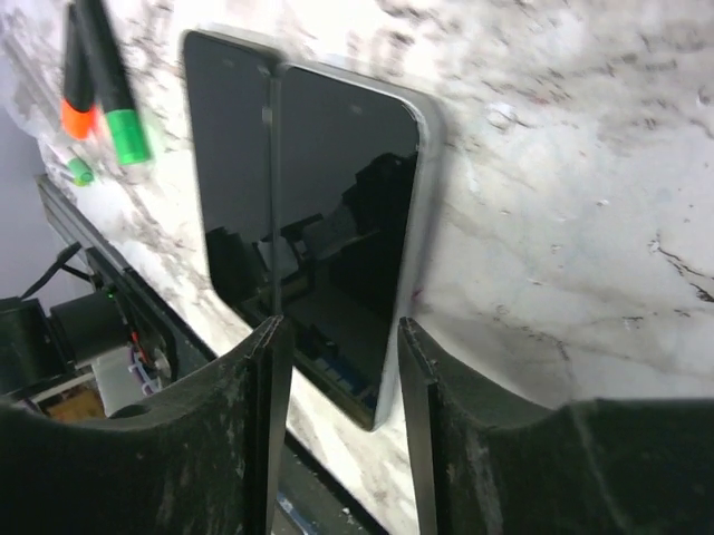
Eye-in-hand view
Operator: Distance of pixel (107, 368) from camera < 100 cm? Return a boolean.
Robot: True
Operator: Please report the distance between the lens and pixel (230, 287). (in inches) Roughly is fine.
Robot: 10 in
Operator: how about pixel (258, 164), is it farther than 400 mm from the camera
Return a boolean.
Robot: False
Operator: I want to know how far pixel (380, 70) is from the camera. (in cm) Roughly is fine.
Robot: 14 cm
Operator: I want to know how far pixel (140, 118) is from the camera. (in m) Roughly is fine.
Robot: 0.28 m
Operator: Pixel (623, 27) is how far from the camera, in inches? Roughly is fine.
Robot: 4 in
